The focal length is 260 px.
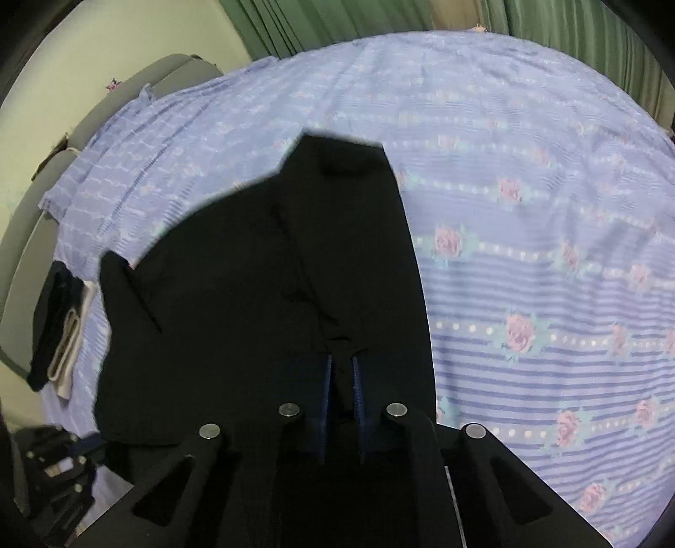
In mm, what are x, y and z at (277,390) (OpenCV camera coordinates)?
(-22, 35, 84)

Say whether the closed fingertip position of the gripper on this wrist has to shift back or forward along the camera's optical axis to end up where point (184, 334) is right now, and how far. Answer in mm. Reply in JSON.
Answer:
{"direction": "forward", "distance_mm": 21}

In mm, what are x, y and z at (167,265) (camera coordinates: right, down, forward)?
(-142, -19, 178)

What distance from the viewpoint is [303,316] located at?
139 millimetres

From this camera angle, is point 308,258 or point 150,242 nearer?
point 308,258

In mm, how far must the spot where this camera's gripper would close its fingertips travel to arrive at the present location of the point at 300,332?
27

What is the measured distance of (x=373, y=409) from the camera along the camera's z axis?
78mm

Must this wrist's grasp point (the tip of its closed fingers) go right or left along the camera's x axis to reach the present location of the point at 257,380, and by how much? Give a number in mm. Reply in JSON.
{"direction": "left", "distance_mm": 45}

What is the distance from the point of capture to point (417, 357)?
0.115 meters

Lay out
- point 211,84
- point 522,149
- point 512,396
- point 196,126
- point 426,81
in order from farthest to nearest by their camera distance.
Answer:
point 211,84 → point 196,126 → point 426,81 → point 522,149 → point 512,396

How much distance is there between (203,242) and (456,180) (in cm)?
19.3

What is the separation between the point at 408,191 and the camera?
171 mm

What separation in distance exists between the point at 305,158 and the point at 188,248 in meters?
0.112

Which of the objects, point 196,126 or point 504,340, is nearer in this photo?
point 504,340

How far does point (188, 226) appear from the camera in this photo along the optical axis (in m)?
0.187

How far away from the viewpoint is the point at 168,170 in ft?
1.212

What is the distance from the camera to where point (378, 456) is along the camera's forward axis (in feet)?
0.203

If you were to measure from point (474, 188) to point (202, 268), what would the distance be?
202 mm

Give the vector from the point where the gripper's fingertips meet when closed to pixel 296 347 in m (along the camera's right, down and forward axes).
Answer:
(-0.024, -0.006, 0.003)

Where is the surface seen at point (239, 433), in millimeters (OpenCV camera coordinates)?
(-28, 40, 61)

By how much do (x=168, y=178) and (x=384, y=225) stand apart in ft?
1.353

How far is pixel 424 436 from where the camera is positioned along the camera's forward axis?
2.47 inches

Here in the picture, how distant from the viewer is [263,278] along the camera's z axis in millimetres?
155

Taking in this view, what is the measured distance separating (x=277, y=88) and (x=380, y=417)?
1.836ft

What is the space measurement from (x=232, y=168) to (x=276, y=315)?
217 millimetres

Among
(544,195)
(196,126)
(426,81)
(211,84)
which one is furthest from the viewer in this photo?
(211,84)

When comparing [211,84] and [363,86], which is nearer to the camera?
[363,86]
